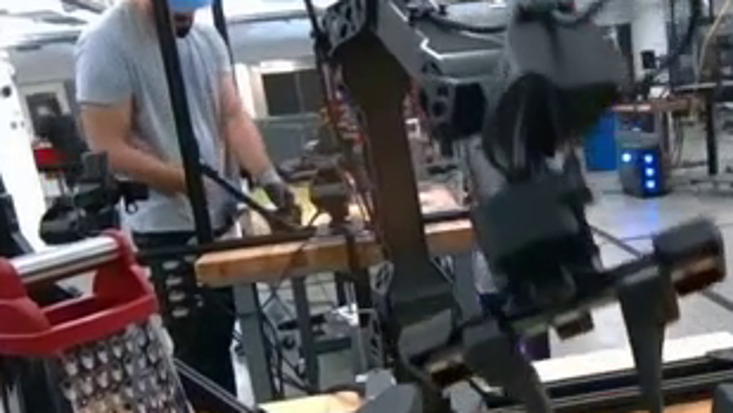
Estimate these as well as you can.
the point at (x=724, y=193) further than 300 cm from cam
(a) Yes
(b) No
(a) Yes
In the actual world, the point at (x=724, y=193) is how far from the point at (x=712, y=302)?
(a) 155 cm
(b) 249 cm
(b) 249 cm
If I'm looking through this camera, how far away is the point at (x=596, y=366)?
(a) 33 cm
(b) 134 cm
(c) 52 cm
(d) 84 cm
(d) 84 cm
Find the depth of the point at (x=712, y=302).
(a) 193 cm
(b) 107 cm
(c) 348 cm
(d) 628 cm
(c) 348 cm
depth from camera for the point at (x=397, y=295)
(a) 17 cm
(b) 73 cm
(c) 27 cm
(d) 45 cm
(b) 73 cm
Can you measure the point at (x=596, y=366) to the point at (x=240, y=350)?
(a) 153 cm
(b) 235 cm
(c) 100 cm
(a) 153 cm
